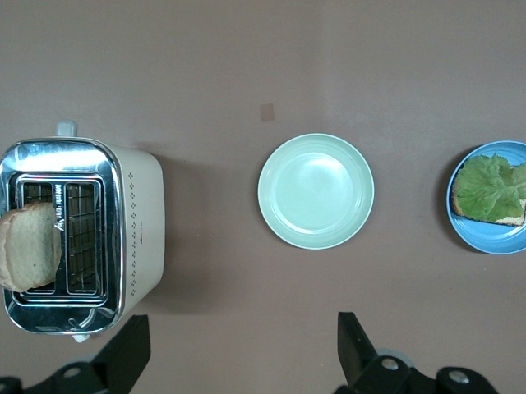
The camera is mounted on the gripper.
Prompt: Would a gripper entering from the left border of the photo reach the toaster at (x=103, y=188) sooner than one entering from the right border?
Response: Yes.

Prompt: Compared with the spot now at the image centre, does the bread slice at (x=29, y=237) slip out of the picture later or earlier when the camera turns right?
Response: Earlier.

